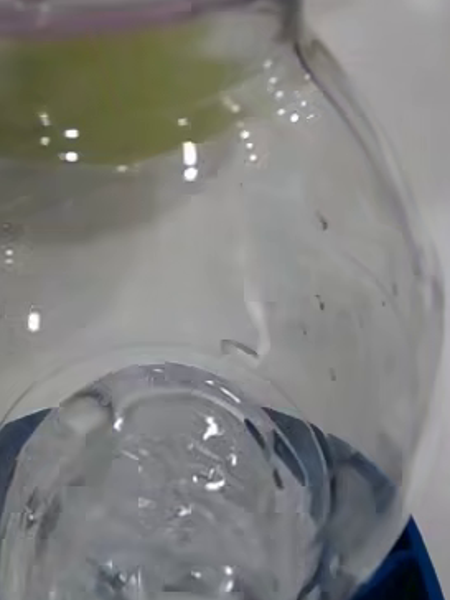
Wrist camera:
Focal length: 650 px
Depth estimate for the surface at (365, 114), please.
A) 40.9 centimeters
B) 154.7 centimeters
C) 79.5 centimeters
A
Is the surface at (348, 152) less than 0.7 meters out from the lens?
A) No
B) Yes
B
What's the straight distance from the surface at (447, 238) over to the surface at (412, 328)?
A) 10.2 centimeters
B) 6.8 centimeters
B
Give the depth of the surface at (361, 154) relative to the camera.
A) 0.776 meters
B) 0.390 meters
B
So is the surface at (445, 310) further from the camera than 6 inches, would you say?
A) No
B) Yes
B
